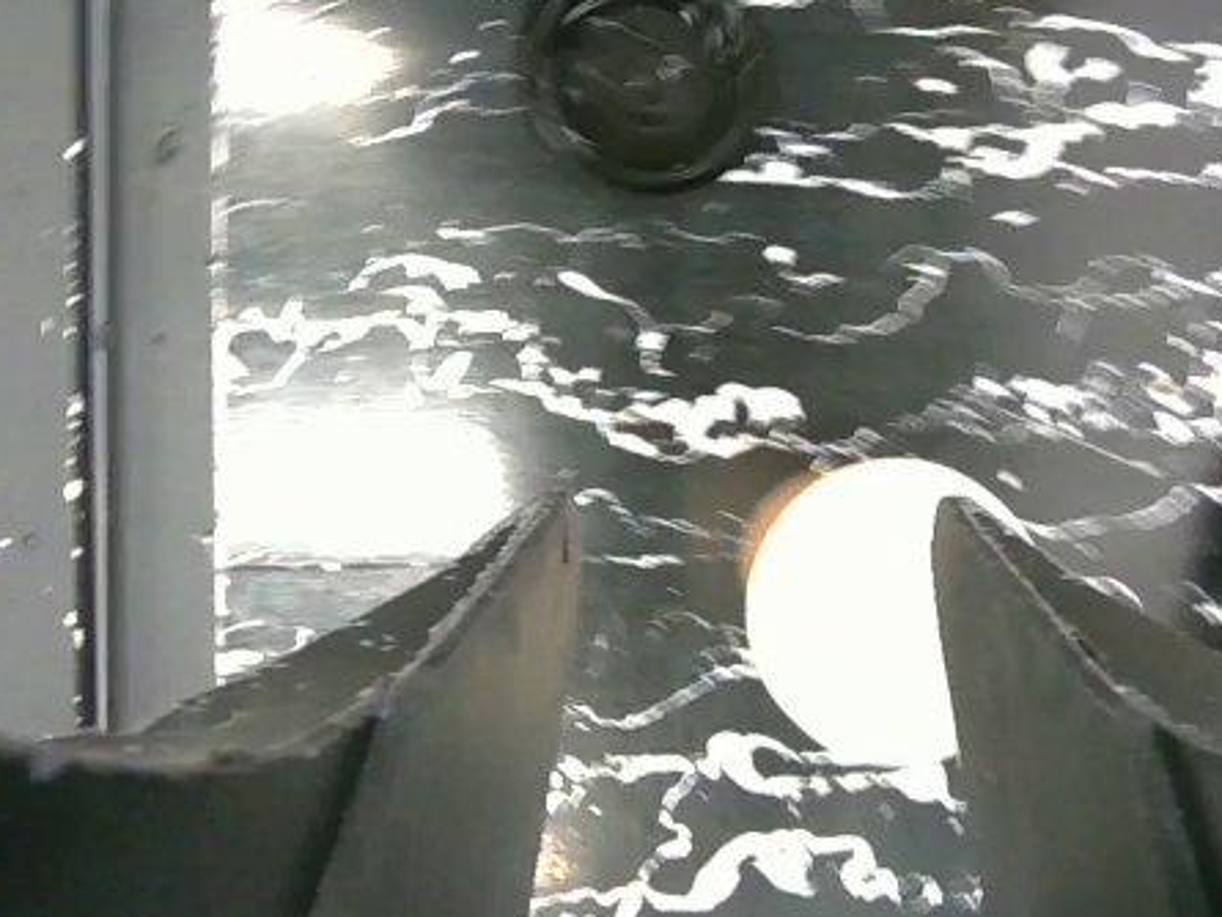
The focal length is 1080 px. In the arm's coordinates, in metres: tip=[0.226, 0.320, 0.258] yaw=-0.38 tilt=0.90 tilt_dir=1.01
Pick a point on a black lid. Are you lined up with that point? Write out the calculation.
Black lid: pixel (649, 70)
Going straight down, the gripper lands at: (610, 440)
Error right in the picture ≈ 0.015 m
Error up in the picture ≈ 0.135 m
Picture right, in the arm's axes = (cos(yaw), sin(yaw)) = (cos(-0.38), sin(-0.38)) = (0.929, -0.371)
Picture up, in the arm's axes = (-sin(yaw), cos(yaw)) = (0.371, 0.929)
Move = error right · picture right + error up · picture up = 0.015 · (0.929, -0.371) + 0.135 · (0.371, 0.929) = (0.064, 0.120) m
New position = tip + move = (0.226, 0.320) + (0.064, 0.120) = (0.290, 0.440) m
Length of the move = √(0.064² + 0.120²) = 0.136 m
Lined up (within 0.02 m)? 0.136 ≥ 0.02, so no
